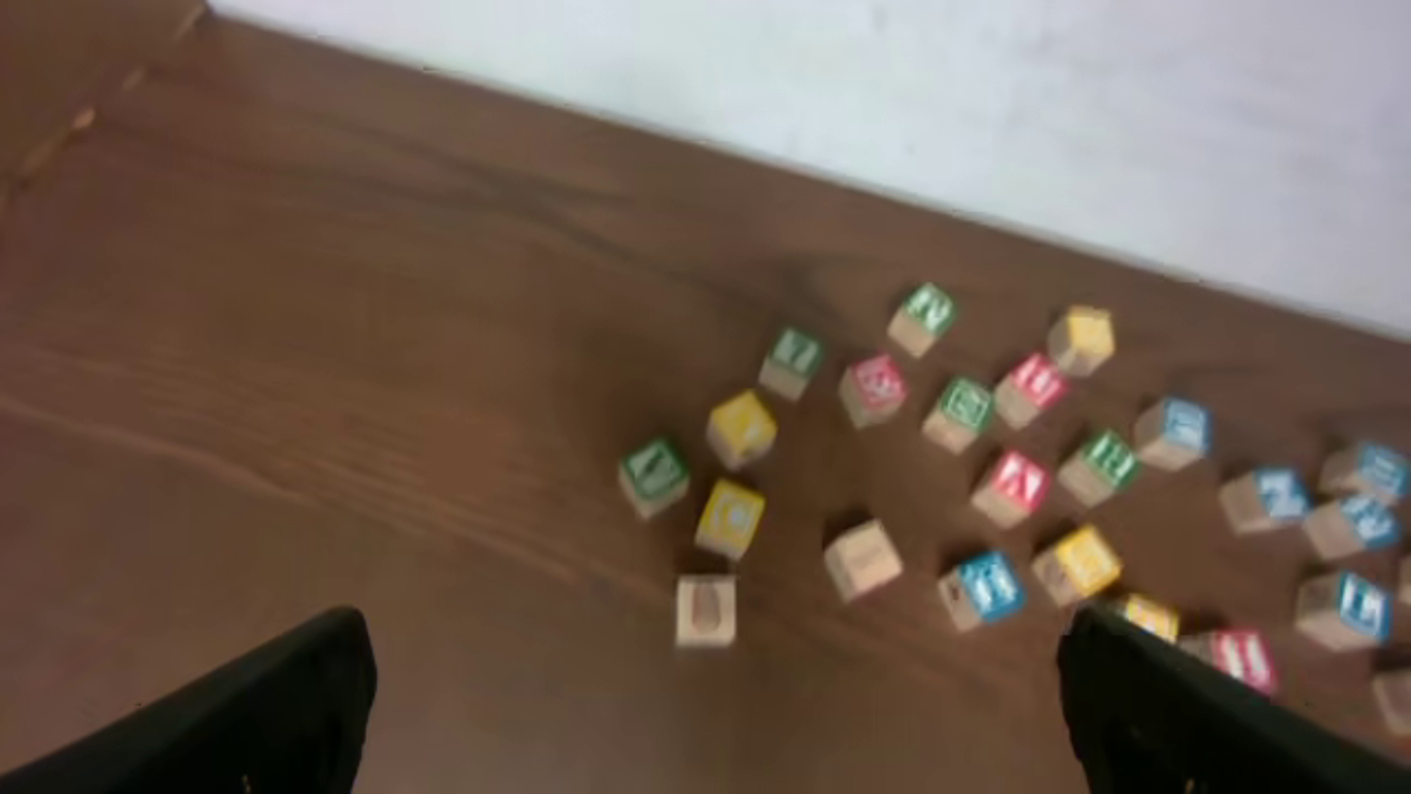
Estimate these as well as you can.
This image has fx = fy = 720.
What would you say the width of the yellow-topped cube at <741, 428> is?
Answer: The yellow-topped cube at <741, 428>: about 4cm.
Can you estimate how far the blue-lettered cube at <1173, 431> is from the yellow-topped cube at <741, 428>?
Answer: It comes to 28cm.
